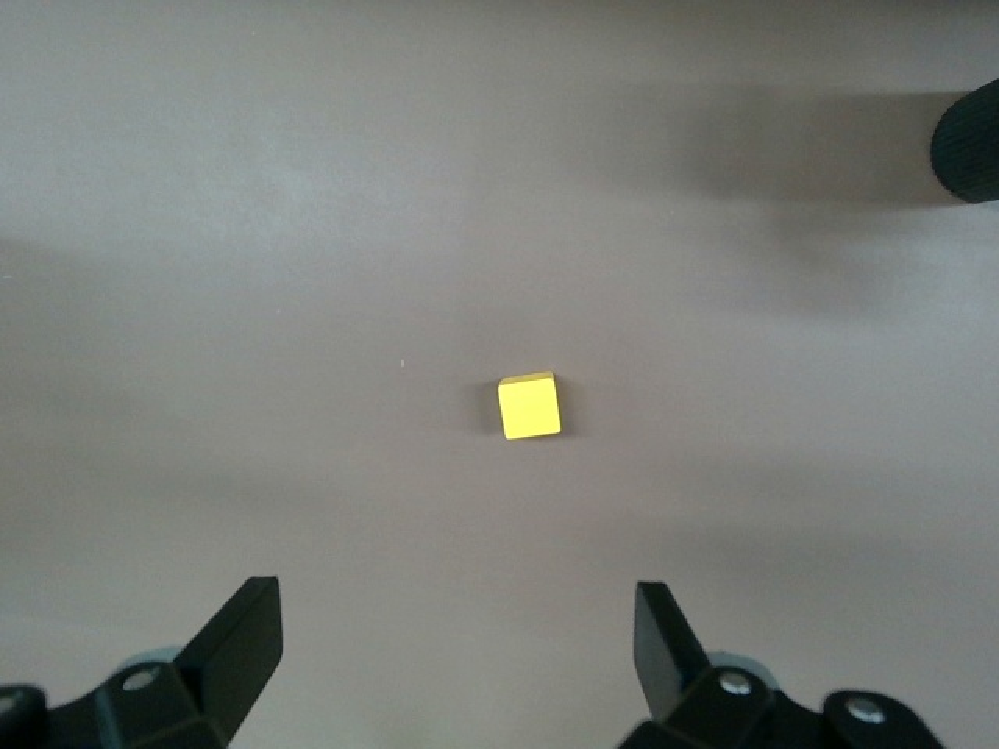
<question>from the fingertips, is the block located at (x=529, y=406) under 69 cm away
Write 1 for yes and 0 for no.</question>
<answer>1</answer>
